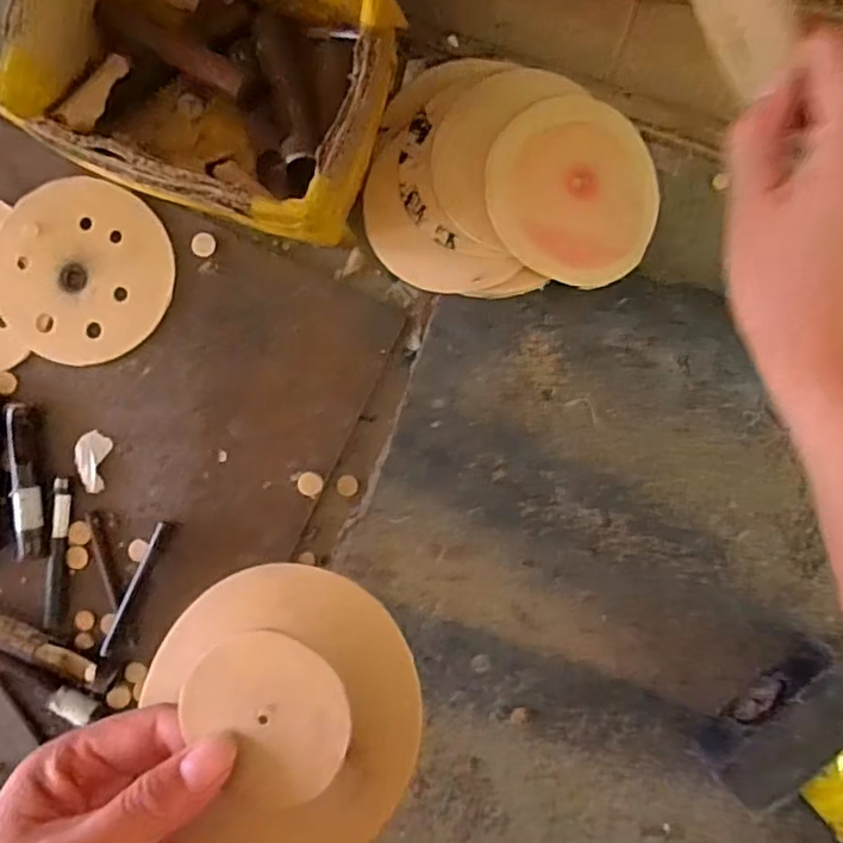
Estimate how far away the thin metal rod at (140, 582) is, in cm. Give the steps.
Edge pixels: (167, 521), (103, 659)
True span ≈ 9.0 cm
Span in pixels = √((167 - 103)² + (659 - 521)²) = 152 px
Focal length ≈ 680 px
Depth = focal length × true span / span in pixels = 680 × 9.0 / 152 = 40.3 cm
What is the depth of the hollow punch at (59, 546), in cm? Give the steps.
Edge pixels: (63, 477), (53, 634)
True span ≈ 9.3 cm
Span in pixels = √((63 - 53)² + (634 - 477)²) = 157 px
Depth = focal length × true span / span in pixels = 680 × 9.3 / 157 = 40.3 cm
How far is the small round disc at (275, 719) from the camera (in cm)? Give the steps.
Edge pixels: (267, 630), (267, 807)
True span ≈ 5.9 cm
Span in pixels = 807 - 630 = 177 px
Depth = focal length × true span / span in pixels = 680 × 5.9 / 177 = 22.7 cm
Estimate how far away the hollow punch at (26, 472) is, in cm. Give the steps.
Edge pixels: (19, 403), (30, 559)
True span ≈ 9.2 cm
Span in pixels = √((30 - 19)² + (559 - 403)²) = 156 px
Depth = focal length × true span / span in pixels = 680 × 9.2 / 156 = 40.1 cm
